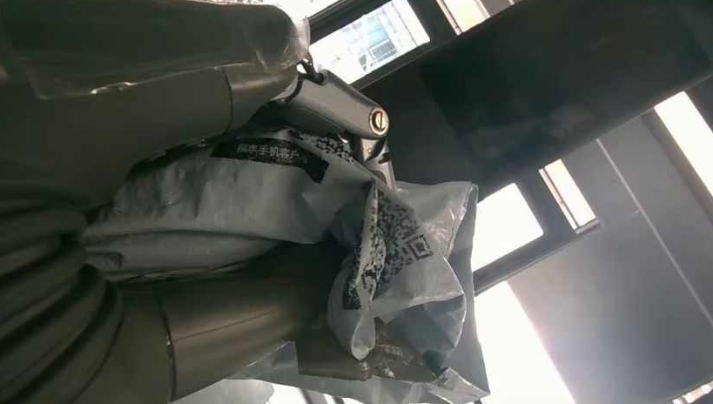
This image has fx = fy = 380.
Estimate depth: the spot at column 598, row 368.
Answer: The camera is 203.2 cm from the spot at column 598, row 368.
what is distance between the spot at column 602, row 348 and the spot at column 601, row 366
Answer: Looks like 9.6 cm.
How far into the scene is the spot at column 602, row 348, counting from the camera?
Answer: That's 203.2 cm.
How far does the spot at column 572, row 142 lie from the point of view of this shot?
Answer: The spot at column 572, row 142 sits about 35.7 cm away.
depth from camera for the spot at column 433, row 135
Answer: It's about 35.5 cm away.
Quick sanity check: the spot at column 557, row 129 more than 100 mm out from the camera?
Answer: yes
